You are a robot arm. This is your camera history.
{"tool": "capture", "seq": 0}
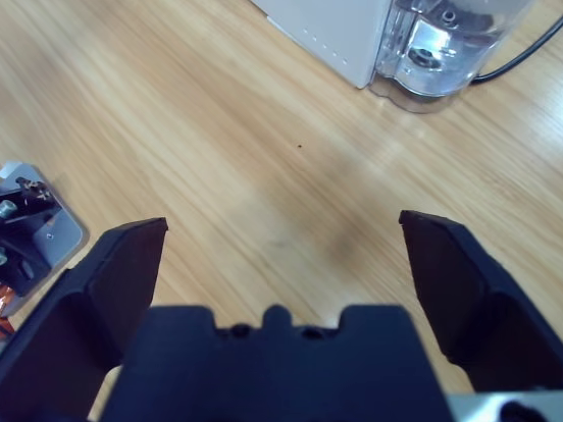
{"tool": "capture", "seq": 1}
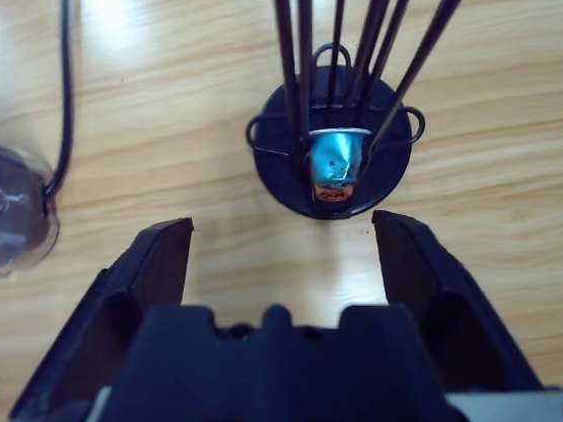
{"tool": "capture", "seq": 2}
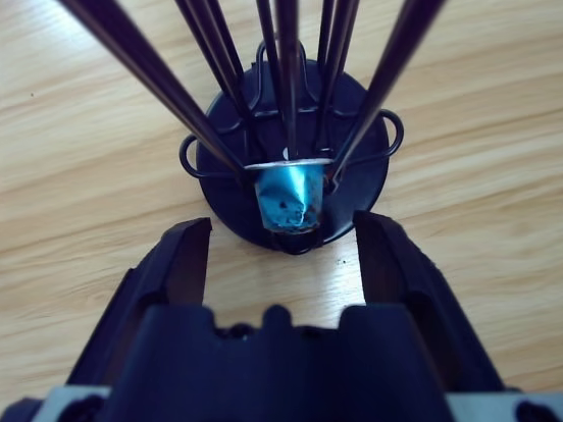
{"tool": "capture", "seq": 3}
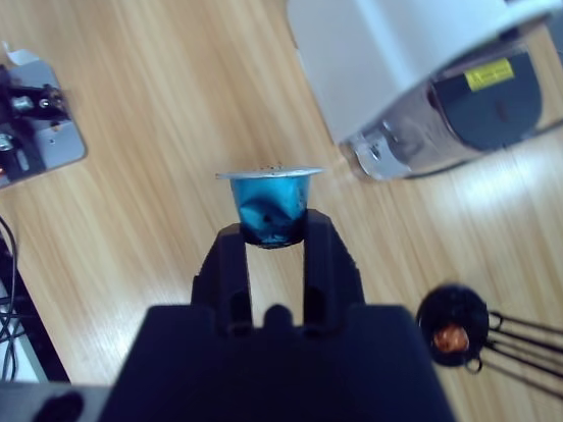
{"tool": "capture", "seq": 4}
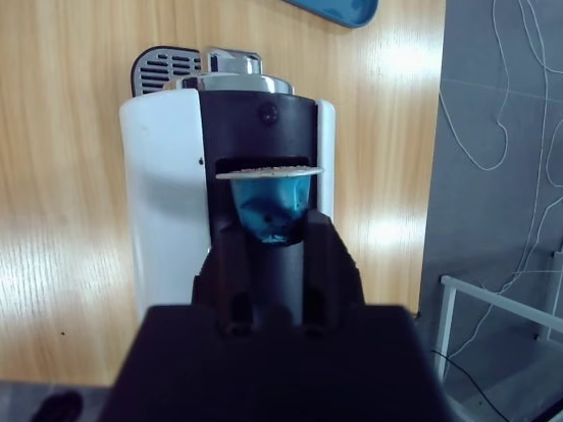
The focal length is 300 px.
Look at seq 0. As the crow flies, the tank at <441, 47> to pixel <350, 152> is 10 cm.
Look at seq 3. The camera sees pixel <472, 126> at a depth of 24 cm.
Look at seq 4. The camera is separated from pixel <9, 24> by 24 cm.
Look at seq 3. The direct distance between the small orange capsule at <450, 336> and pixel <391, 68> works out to 31 cm.
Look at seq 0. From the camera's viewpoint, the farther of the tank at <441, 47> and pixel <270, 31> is pixel <270, 31>.
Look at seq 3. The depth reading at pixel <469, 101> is 24 cm.
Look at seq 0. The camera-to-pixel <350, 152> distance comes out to 27 cm.
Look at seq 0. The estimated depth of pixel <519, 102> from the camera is 27 cm.
